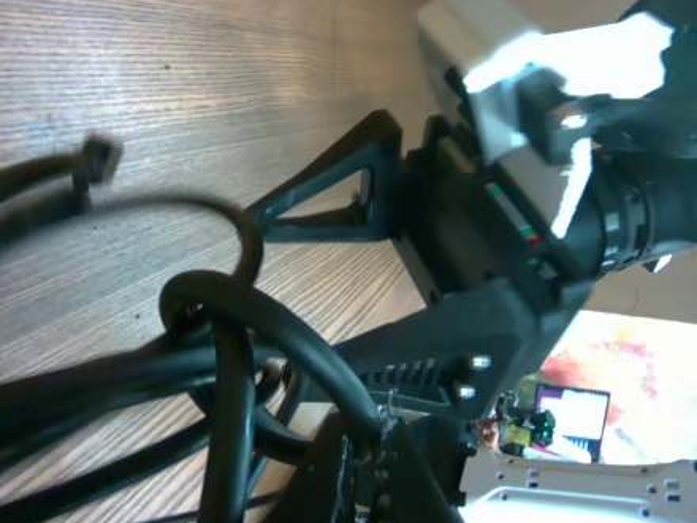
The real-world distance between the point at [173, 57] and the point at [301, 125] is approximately 5.8 inches.
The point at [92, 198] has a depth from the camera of 9.9 inches.
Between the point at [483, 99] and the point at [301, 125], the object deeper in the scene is the point at [301, 125].
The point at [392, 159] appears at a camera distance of 8.3 inches.
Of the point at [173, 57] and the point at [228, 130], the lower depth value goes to the point at [173, 57].
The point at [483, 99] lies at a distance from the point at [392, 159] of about 2.9 inches.
